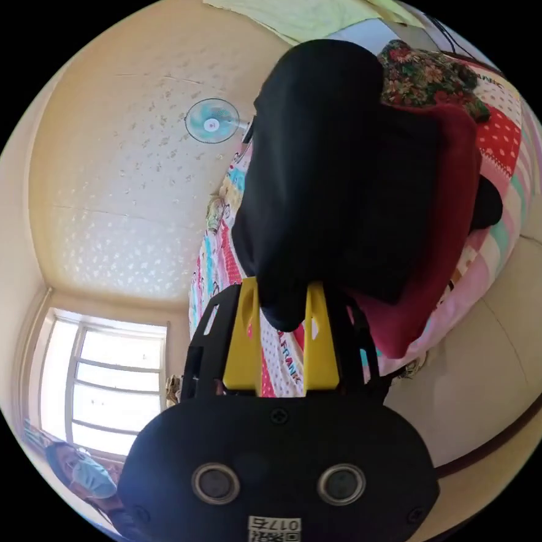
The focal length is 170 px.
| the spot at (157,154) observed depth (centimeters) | 97.2 |
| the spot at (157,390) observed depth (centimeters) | 134.8 |
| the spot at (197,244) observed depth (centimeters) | 157.9 |
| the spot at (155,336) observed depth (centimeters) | 178.8 |
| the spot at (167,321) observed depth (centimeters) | 184.5 |
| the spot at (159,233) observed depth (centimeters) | 138.0 |
